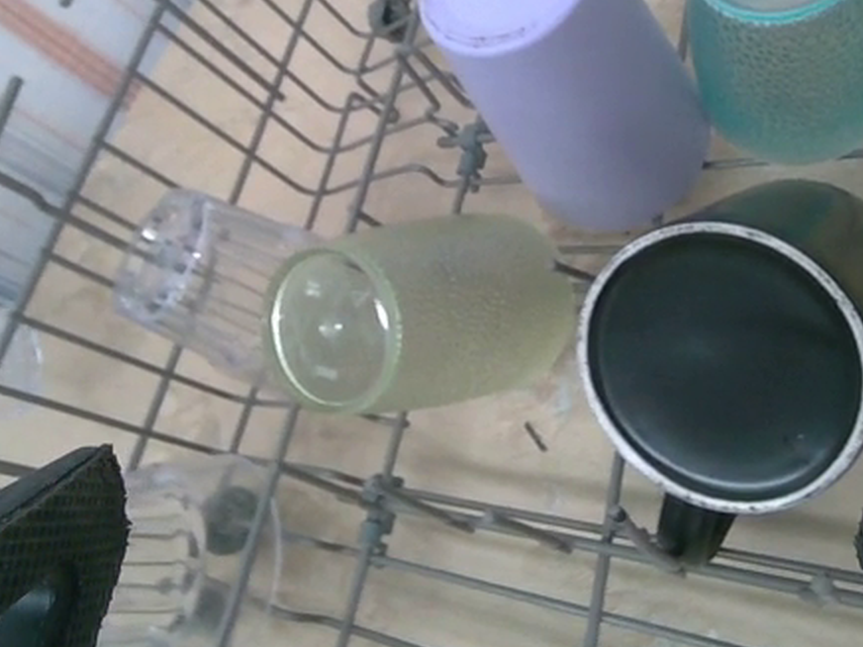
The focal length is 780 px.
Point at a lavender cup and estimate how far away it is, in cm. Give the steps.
Pixel: (553, 60)
Opposite edges: (482, 115), (647, 10)
Size in the image = sqrt((647 - 482)^2 + (115 - 10)^2) = 196 px
True size: about 6.6 cm
Depth = focal length * true size / size in the image = 780 * 6.6 / 196 = 26.3 cm
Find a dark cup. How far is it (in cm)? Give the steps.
Pixel: (731, 357)
Opposite edges: (689, 216), (830, 486)
Size in the image = sqrt((830 - 689)^2 + (486 - 216)^2) = 305 px
True size: about 7.6 cm
Depth = focal length * true size / size in the image = 780 * 7.6 / 305 = 19.4 cm
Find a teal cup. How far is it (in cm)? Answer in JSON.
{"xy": [794, 10], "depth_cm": 22.7}
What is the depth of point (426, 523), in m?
0.365
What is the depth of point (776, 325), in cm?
20.0
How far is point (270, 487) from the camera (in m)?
0.325
